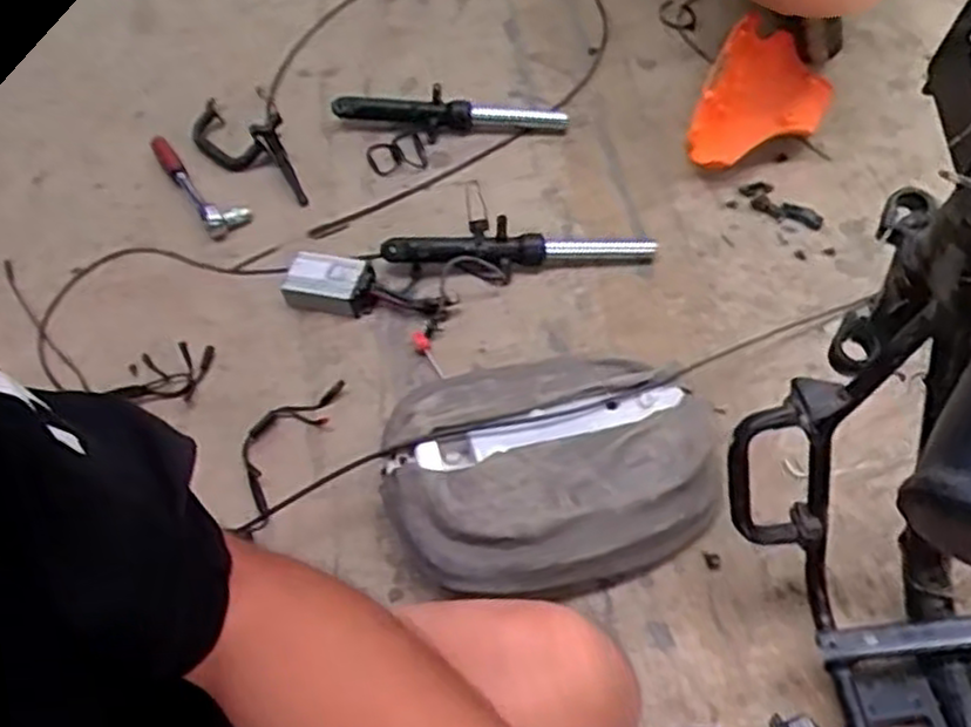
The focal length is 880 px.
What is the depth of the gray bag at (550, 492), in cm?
89.0
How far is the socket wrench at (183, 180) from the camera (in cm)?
114.6
